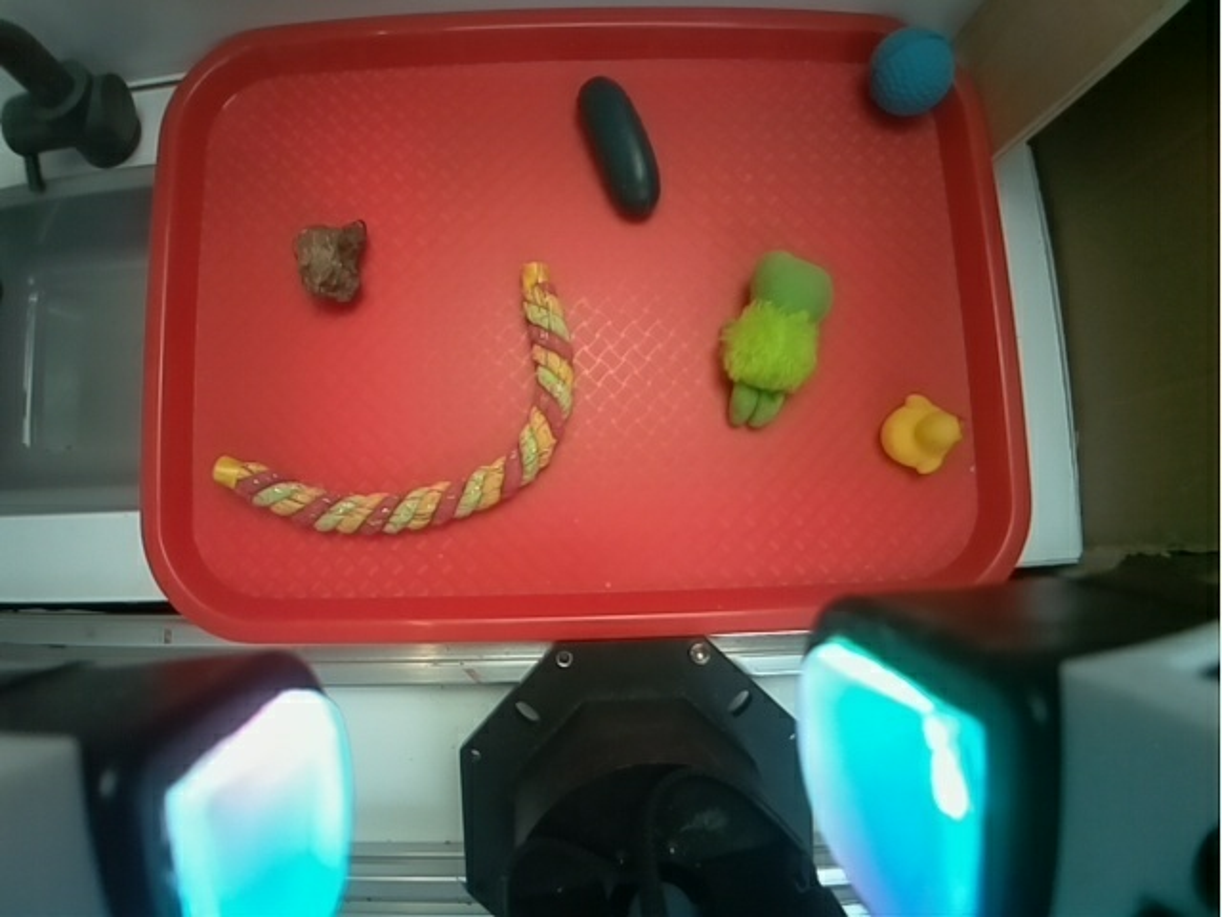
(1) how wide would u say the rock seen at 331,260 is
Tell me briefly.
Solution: Around 2.8 centimetres, I'd say.
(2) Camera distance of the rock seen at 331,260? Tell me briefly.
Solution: 27.7 centimetres, roughly.
